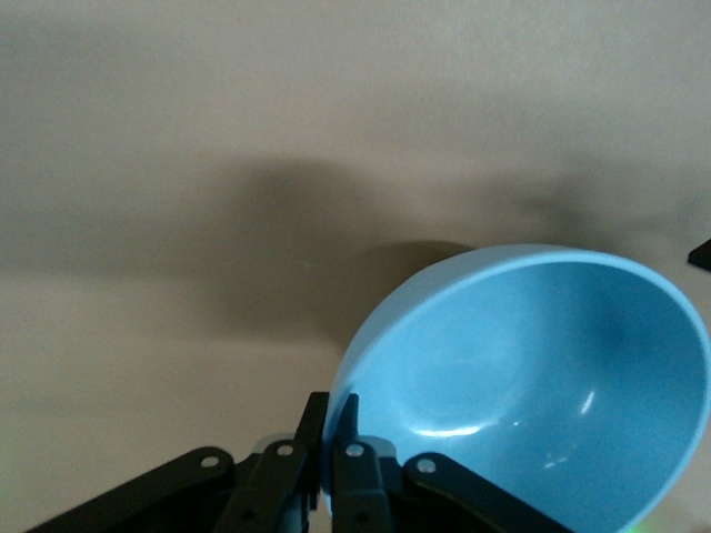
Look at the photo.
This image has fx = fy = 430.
Query: From the camera, how far is the point at 229,280? In metres, please.
Result: About 0.297 metres.
Query: From the camera, how far is the point at 349,511? In metres, please.
Result: About 0.088 metres.
Query: From the camera, how far is the point at 608,97? In metres, please.
Result: About 0.266 metres.
Query: From the camera, how far is the point at 136,180? In metres, please.
Result: About 0.257 metres.
Query: From the camera, how far is the point at 88,207? In metres, please.
Result: About 0.261 metres.
Query: From the camera, how far is the point at 150,374? In metres, please.
Result: About 0.328 metres.
Query: How far is the point at 78,263 from where the picture was taken? In metres, please.
Result: About 0.278 metres.
Query: Not the pixel distance, the real one: how far is the point at 349,511 from the point at 150,374? In metres, please.
Result: About 0.289 metres.
